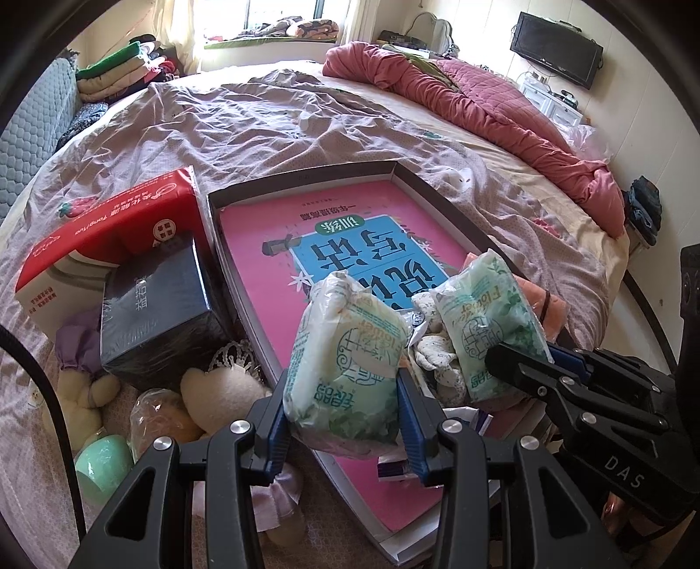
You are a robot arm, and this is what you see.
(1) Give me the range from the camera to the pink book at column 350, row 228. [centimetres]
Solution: Approx. 24.4 cm
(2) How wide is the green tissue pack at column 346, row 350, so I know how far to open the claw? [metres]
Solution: Approx. 0.045 m
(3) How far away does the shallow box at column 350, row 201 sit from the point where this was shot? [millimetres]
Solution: Approx. 268 mm
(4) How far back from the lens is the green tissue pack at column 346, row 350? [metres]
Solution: Approx. 0.103 m
